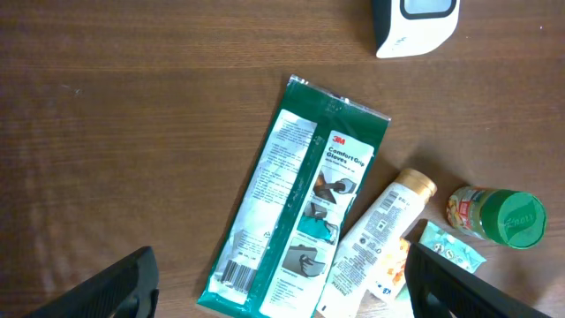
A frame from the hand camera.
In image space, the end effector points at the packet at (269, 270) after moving down.
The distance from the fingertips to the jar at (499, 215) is 34 centimeters.
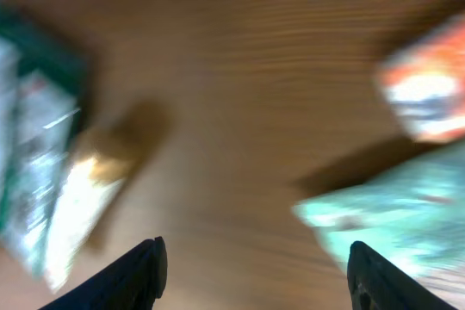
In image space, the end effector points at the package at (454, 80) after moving up.
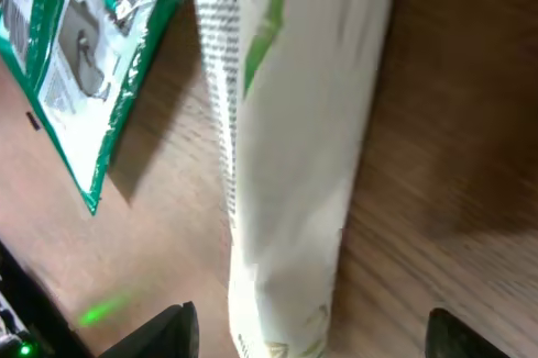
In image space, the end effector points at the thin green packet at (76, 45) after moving up.
